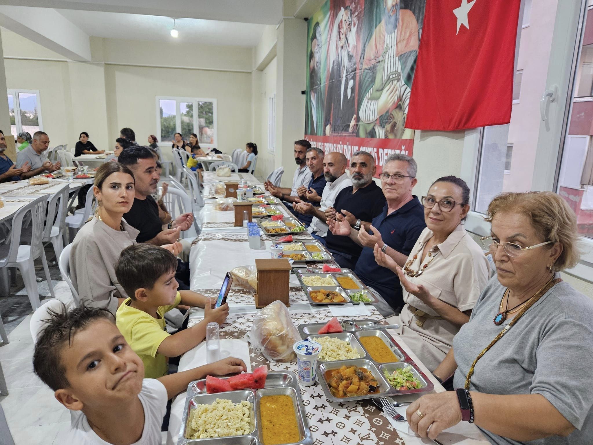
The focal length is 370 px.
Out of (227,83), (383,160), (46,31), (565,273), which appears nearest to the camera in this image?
(565,273)

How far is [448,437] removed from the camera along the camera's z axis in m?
0.95

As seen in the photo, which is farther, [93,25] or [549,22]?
[93,25]

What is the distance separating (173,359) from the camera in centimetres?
169

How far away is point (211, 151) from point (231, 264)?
9.18 m

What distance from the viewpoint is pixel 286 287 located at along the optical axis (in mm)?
1648

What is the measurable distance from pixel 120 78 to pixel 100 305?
11530 millimetres

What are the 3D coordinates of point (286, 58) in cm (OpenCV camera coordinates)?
(-18, -302, 677)

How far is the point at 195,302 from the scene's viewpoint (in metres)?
1.66

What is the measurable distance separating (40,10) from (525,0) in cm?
938

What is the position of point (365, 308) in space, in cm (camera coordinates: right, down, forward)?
(31, 39, 166)

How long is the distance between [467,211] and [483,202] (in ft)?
3.21

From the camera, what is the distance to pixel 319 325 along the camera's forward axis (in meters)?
1.44

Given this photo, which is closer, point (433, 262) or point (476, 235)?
point (433, 262)

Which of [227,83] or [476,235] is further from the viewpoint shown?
[227,83]

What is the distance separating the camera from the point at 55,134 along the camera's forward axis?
37.2 feet

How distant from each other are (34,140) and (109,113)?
21.8ft

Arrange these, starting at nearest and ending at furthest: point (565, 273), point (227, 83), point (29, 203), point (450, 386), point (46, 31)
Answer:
1. point (450, 386)
2. point (565, 273)
3. point (29, 203)
4. point (46, 31)
5. point (227, 83)

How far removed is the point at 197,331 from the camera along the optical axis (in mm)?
1346

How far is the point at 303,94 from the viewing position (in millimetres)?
6957

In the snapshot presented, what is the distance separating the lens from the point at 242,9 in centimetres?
664

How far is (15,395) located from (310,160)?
324 centimetres

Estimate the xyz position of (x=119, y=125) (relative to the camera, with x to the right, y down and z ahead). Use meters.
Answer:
(-5.57, -3.07, 11.56)
